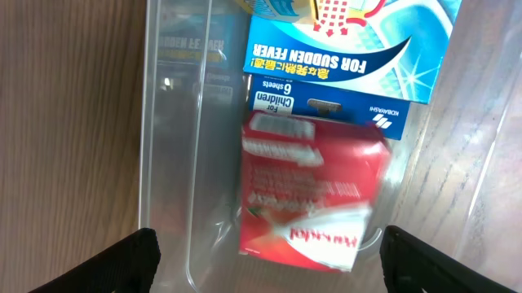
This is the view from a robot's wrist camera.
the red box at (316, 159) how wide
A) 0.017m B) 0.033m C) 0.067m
C
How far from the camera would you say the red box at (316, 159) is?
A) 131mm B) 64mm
A
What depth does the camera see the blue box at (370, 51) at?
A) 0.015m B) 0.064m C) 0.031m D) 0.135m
D
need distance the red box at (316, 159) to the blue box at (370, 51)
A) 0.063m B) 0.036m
A
